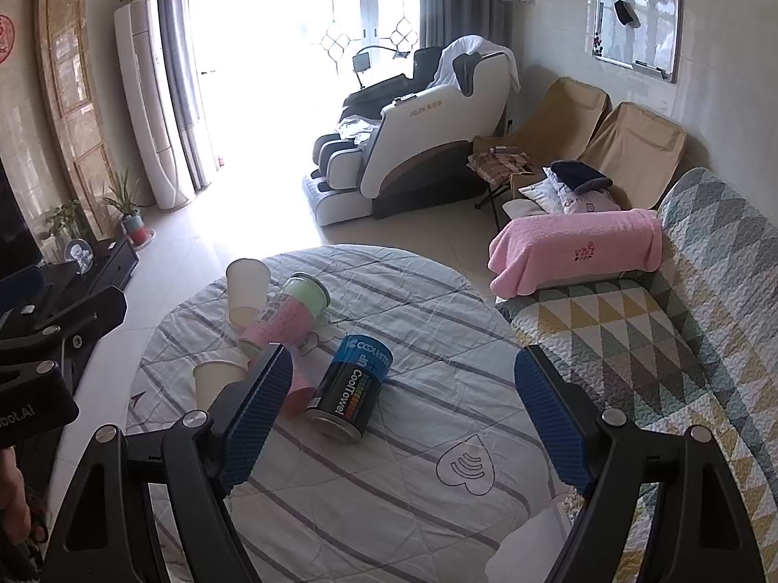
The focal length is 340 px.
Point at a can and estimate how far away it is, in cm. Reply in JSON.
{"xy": [352, 388], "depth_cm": 32.5}
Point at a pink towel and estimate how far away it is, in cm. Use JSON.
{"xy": [575, 247], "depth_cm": 90.0}
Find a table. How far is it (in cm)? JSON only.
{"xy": [352, 520], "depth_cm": 25.8}
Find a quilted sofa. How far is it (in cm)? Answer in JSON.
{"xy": [685, 351], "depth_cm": 75.3}
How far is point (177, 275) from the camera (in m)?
1.637
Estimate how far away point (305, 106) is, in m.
2.627
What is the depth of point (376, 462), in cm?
31.1
